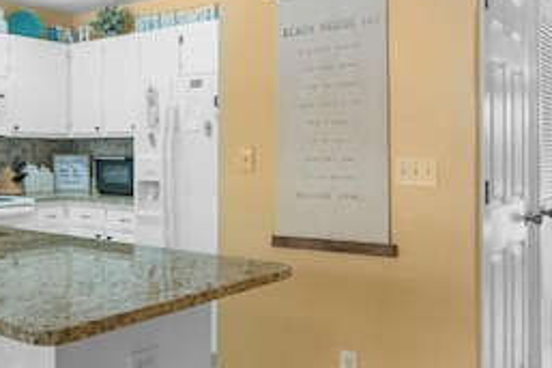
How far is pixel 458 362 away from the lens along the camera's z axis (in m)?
2.60

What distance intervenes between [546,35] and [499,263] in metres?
1.47

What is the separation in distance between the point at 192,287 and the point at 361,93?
147 cm

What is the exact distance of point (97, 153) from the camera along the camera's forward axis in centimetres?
536

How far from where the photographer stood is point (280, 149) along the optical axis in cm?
292

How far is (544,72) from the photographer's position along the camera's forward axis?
12.1 ft

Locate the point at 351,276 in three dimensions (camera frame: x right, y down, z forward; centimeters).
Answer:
(28, 38, 279)

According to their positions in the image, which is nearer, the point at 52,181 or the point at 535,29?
the point at 535,29

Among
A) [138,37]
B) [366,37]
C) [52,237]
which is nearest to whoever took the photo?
[52,237]

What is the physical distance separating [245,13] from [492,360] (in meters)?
1.80

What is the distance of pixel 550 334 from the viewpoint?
12.8ft

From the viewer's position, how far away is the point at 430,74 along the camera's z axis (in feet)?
8.60

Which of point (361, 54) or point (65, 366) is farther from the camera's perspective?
point (361, 54)

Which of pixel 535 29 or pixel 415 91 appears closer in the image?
pixel 415 91

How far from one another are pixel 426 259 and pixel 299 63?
3.15 ft

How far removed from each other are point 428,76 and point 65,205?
9.78 feet

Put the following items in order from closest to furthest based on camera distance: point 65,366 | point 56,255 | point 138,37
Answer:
point 65,366 → point 56,255 → point 138,37

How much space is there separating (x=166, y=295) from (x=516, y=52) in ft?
7.62

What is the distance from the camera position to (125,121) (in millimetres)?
4723

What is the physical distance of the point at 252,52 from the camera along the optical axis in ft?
9.84

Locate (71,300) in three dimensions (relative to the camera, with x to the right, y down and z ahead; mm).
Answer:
(-447, 254, 1345)

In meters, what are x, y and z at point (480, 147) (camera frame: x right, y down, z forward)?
(0.72, -0.14, 2.58)

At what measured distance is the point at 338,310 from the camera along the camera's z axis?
2819 millimetres
